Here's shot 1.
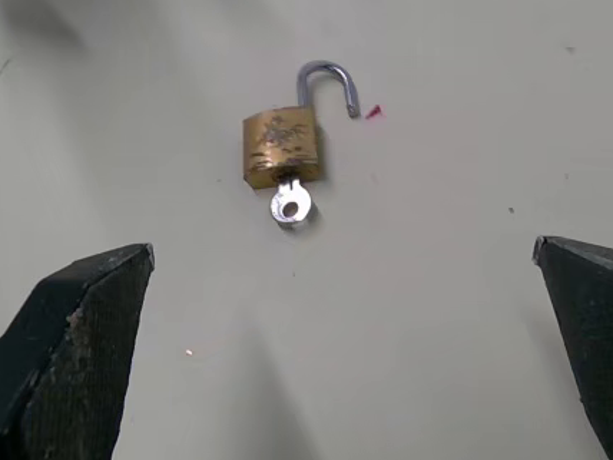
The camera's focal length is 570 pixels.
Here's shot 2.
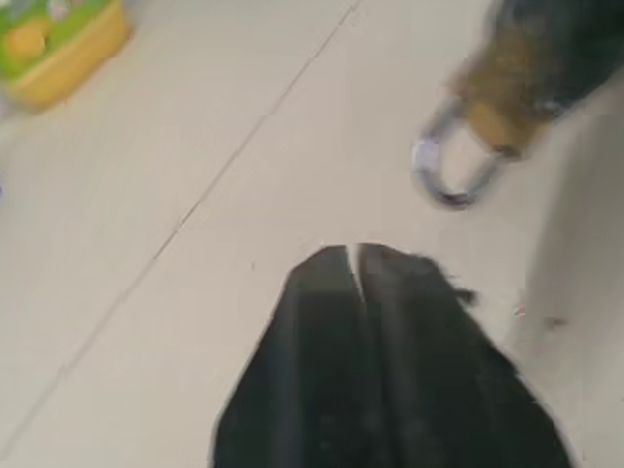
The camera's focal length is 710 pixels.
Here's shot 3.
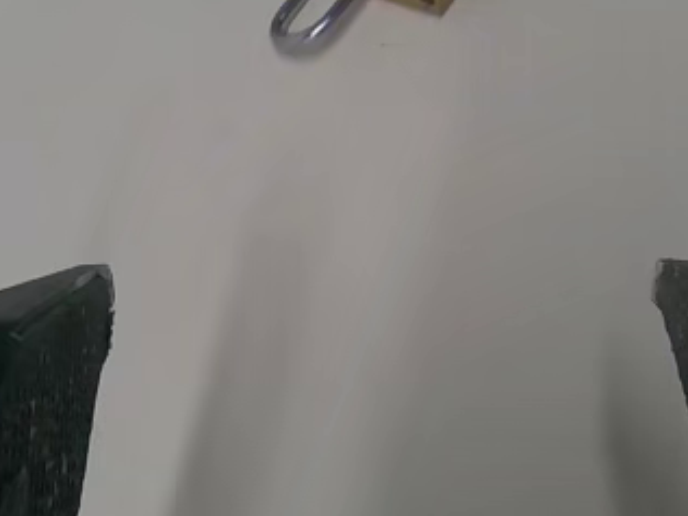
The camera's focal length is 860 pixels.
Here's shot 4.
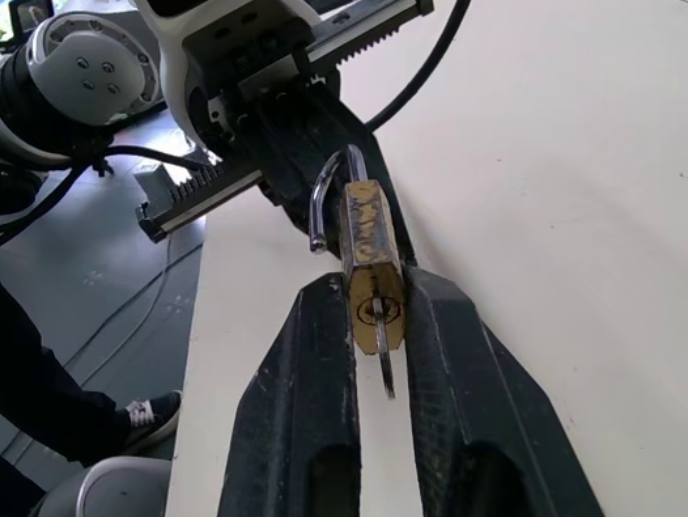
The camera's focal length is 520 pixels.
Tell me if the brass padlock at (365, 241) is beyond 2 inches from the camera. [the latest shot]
yes
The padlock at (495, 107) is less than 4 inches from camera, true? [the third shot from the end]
no
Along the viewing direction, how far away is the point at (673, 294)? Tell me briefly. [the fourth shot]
The depth of the point at (673, 294) is 8.4 inches.
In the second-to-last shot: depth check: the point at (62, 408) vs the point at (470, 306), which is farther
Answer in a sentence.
Out of the point at (62, 408) and the point at (470, 306), the one further from the camera is the point at (470, 306).
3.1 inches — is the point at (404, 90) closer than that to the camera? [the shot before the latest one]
no
